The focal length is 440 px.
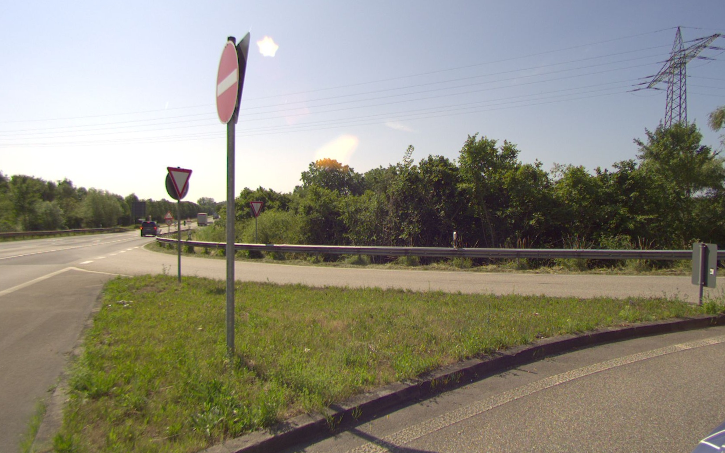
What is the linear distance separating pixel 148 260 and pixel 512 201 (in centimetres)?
1829

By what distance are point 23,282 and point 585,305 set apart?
43.9 ft

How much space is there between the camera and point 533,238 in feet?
73.9

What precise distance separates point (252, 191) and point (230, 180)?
54036 mm

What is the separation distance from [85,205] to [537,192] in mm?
75222

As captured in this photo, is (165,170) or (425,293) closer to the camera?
(425,293)

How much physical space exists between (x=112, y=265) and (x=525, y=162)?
1919 cm

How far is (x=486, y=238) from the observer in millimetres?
25089

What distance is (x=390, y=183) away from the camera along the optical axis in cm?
2481

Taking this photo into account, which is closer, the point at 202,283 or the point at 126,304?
the point at 126,304

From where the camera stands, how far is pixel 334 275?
1369 centimetres

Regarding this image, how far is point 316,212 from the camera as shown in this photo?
28163 mm

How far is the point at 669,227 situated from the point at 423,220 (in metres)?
15.2

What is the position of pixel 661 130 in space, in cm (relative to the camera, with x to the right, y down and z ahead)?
(1810, -556, 2625)

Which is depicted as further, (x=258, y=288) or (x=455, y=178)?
(x=455, y=178)

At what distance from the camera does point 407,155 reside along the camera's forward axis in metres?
22.3

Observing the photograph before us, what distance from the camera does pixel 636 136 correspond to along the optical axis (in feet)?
88.0

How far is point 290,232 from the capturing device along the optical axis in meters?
32.2

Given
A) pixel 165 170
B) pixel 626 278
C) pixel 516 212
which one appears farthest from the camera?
pixel 516 212

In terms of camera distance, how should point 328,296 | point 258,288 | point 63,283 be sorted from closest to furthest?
point 328,296
point 258,288
point 63,283

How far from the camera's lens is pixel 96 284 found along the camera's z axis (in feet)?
36.3

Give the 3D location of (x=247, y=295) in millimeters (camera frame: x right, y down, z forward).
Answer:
(-2242, 1295, 8474)

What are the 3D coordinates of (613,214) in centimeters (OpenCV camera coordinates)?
(1237, -58, 2139)
